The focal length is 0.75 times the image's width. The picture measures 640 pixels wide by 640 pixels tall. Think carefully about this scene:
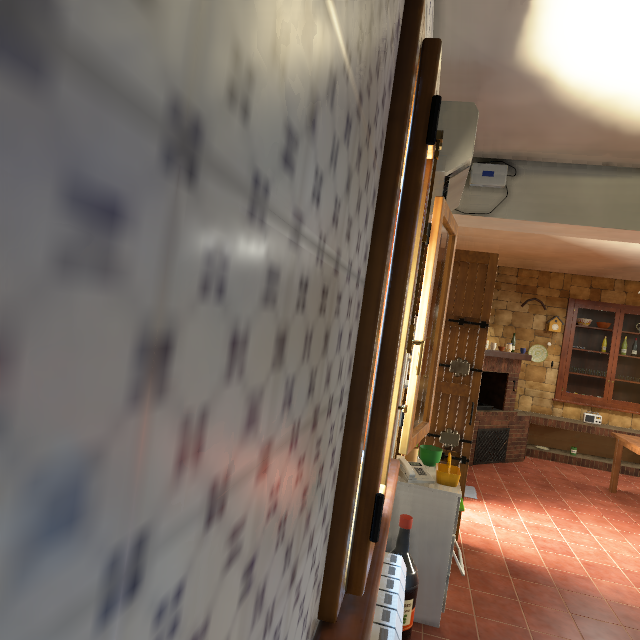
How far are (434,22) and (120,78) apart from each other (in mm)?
2021

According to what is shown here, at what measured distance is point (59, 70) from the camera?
5.77 inches

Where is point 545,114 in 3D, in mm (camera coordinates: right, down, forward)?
(1127, -1027, 2441)

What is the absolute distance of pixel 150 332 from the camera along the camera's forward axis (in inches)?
8.48

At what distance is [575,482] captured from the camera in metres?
6.585

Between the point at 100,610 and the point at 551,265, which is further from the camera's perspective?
the point at 551,265

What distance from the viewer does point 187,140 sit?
0.733 ft

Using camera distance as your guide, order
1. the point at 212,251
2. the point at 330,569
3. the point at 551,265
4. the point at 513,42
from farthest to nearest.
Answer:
the point at 551,265, the point at 513,42, the point at 330,569, the point at 212,251

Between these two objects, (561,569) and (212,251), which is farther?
(561,569)

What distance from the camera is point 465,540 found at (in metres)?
4.229

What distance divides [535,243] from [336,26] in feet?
20.331

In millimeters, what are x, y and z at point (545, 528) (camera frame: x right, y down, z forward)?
(2203, 2037, 4770)

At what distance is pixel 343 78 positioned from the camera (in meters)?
0.506

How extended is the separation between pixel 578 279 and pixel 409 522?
6675 millimetres

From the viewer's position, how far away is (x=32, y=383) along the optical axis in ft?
0.503

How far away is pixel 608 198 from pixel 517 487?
415.5 centimetres

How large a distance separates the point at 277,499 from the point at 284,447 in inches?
2.06

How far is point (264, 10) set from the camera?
0.941 ft

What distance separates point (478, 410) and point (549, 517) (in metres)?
1.832

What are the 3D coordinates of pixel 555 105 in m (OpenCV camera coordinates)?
(1.127, -1.026, 2.336)

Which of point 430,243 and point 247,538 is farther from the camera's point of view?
point 430,243

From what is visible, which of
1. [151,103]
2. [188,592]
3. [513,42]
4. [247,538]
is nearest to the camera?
[151,103]

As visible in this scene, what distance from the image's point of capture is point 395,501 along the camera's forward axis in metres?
2.992
